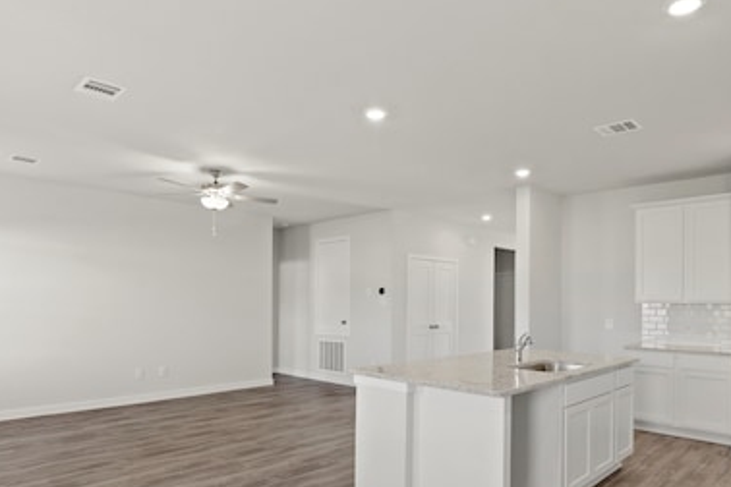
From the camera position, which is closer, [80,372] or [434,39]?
[434,39]

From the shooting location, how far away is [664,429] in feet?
17.0

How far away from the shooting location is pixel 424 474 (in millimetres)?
3054

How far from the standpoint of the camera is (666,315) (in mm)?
5688

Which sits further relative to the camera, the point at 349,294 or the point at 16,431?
the point at 349,294

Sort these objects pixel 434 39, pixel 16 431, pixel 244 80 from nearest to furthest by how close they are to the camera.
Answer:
1. pixel 434 39
2. pixel 244 80
3. pixel 16 431

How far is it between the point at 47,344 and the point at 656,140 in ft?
21.7

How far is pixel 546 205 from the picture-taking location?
6.34 meters

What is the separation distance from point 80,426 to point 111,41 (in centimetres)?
430

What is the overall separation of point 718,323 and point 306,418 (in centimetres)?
452

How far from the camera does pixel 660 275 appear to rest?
5.47 metres

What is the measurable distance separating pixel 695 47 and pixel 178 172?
4.72 meters

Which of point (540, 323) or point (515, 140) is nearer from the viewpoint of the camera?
point (515, 140)

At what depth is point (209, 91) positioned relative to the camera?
3632 millimetres

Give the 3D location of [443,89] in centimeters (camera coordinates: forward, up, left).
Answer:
(351, 96, -51)

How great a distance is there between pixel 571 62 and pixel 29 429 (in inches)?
233

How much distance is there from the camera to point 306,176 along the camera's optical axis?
592cm

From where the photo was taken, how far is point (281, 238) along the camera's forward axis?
978 centimetres

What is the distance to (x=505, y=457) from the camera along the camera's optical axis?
106 inches

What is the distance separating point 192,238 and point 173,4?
526 cm

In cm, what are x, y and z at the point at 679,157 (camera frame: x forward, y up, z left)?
(489, 77, -288)

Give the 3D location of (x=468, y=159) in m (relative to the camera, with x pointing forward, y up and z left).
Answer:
(5.12, 0.77, -0.99)

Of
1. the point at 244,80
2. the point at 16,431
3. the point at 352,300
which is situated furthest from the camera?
the point at 352,300
